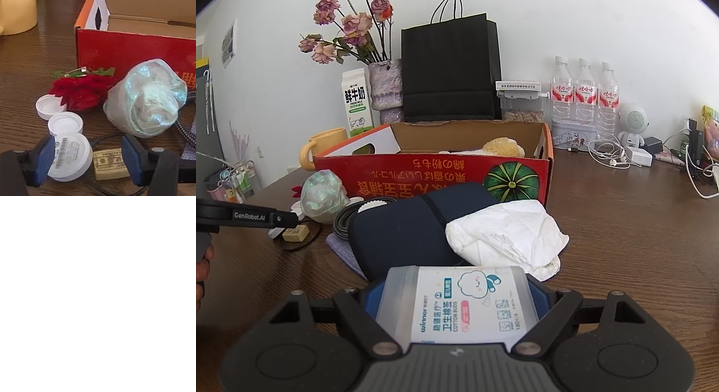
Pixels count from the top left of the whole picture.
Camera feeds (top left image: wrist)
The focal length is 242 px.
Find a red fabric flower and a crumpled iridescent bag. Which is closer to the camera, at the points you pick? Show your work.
Red fabric flower: at (82, 89), depth ≈ 20.7 cm
Crumpled iridescent bag: at (146, 102), depth ≈ 17.2 cm
Comparison: 17.2 < 20.7
Closer: crumpled iridescent bag
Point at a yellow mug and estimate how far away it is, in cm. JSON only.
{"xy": [9, 10], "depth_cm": 35.8}
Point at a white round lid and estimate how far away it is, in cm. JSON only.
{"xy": [69, 157], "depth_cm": 17.0}
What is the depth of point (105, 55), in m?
0.23
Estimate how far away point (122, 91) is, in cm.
18.0
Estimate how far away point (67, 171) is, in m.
0.16
